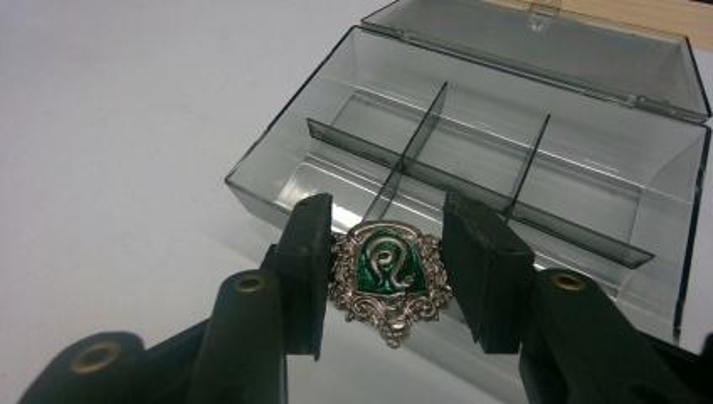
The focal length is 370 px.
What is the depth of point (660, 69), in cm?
22.4
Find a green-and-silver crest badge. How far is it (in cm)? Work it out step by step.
Pixel: (389, 290)
Endpoints: (333, 278), (450, 290)
Span in the image = √((450 − 333)² + (290 − 278)²) = 118 px
True span ≈ 2.9 cm
Distance from the camera = focal length × true span ÷ span in the image = 370 × 2.9 ÷ 118 = 9.1 cm
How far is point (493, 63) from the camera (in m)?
0.192
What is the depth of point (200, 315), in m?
0.182
